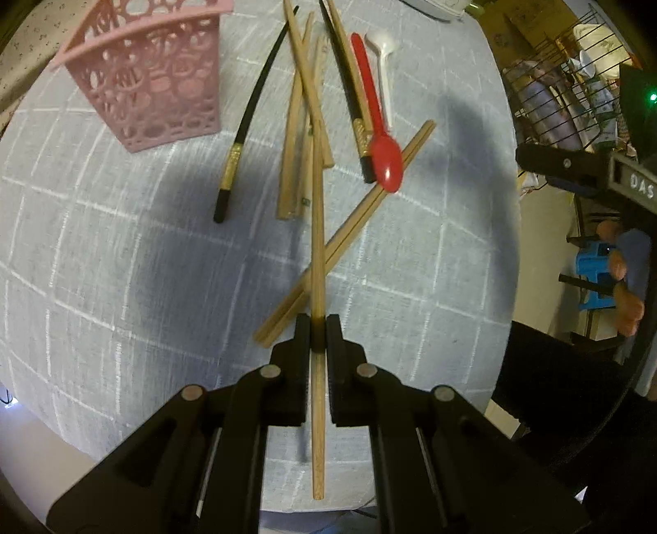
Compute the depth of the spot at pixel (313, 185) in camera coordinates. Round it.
14 cm

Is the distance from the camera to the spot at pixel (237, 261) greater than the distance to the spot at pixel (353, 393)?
Yes

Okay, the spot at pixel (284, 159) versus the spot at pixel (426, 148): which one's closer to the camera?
The spot at pixel (284, 159)

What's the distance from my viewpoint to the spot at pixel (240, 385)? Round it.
7 cm

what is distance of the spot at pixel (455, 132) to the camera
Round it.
21 cm

